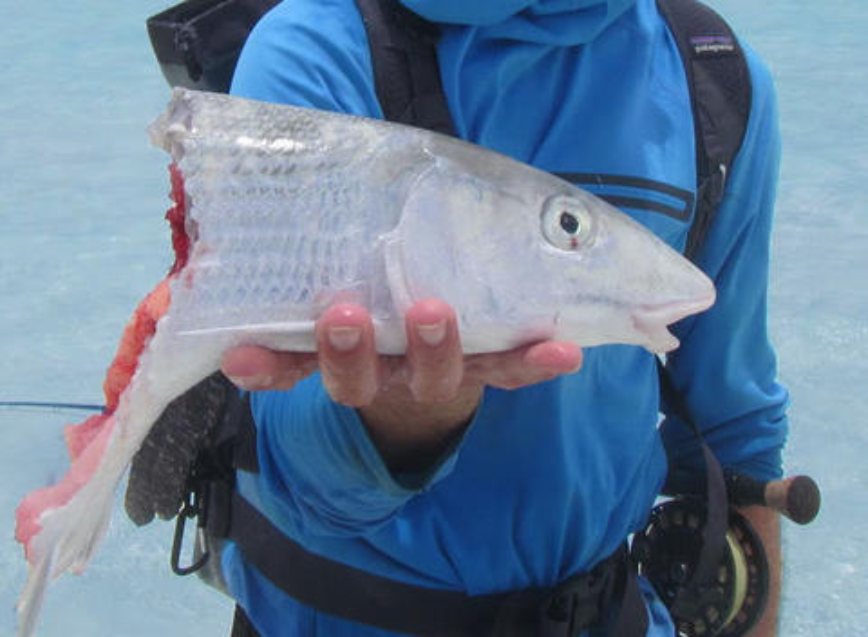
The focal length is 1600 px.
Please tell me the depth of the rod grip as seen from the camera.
1.21 metres
